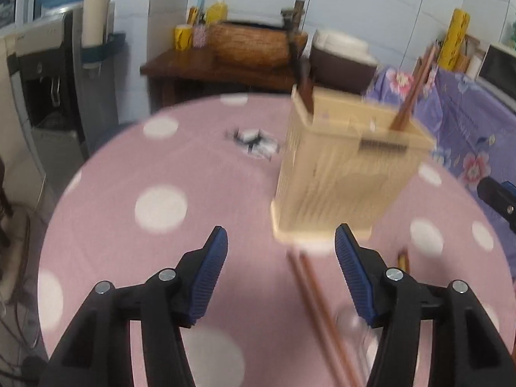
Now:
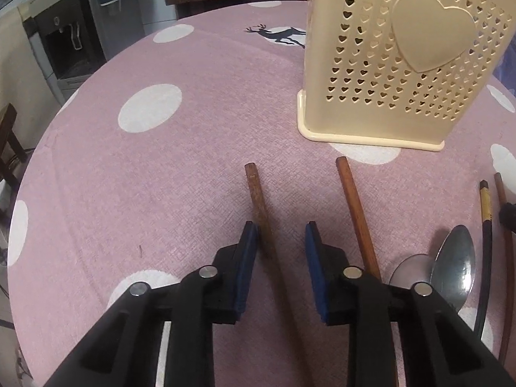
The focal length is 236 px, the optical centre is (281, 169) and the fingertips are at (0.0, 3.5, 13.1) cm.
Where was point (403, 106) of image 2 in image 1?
[343, 215]
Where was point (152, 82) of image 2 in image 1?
[157, 182]
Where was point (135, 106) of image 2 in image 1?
[148, 206]
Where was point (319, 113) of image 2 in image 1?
[287, 225]
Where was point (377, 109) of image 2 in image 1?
[325, 219]
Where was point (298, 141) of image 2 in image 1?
[275, 243]
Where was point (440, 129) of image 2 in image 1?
[369, 222]
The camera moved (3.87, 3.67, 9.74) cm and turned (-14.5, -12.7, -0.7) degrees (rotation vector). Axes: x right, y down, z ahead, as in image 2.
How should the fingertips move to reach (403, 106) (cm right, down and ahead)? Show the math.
In image 1: (343, 215)
Lens distortion: too large to triangulate
Estimated depth ≈ 14.0 cm
Right of the camera ≈ 8.3 cm
Down from the camera ≈ -4.2 cm
From the fingertips = (right, down, depth) - fingertips = (8.3, -4.2, 14.0) - (0.0, 3.5, 13.1) = (8.3, -7.7, 0.9) cm
Would closing now pinch that exact spot? no
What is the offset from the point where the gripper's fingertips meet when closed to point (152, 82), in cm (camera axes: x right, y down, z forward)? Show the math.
In image 1: (157, 182)
Lens distortion: too large to triangulate
Estimated depth ≈ 21.7 cm
Right of the camera ≈ -14.1 cm
Down from the camera ≈ -9.5 cm
From the fingertips = (right, down, depth) - fingertips = (-14.1, -9.5, 21.7) - (0.0, 3.5, 13.1) = (-14.1, -13.0, 8.6) cm
Would closing now pinch that exact spot? no
